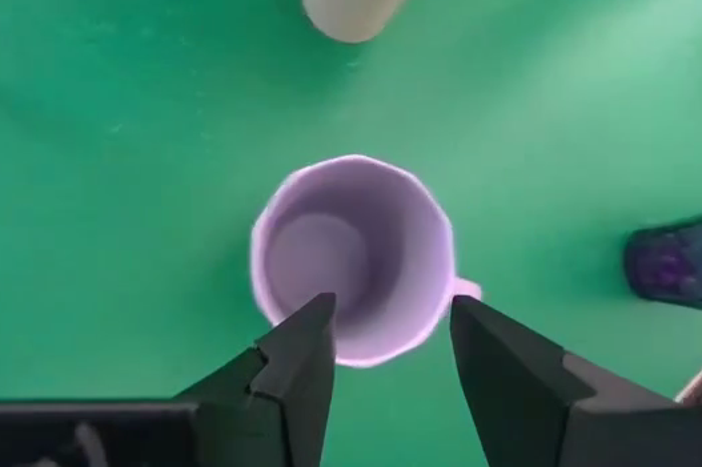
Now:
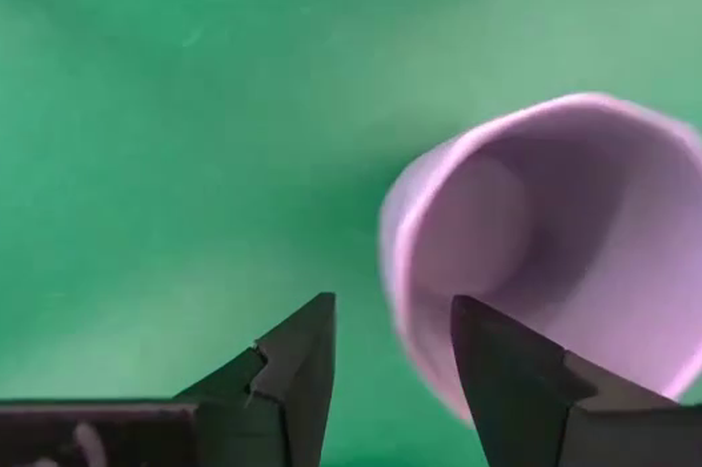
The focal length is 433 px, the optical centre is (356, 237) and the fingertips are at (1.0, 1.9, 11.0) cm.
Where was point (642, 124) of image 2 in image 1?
[388, 171]
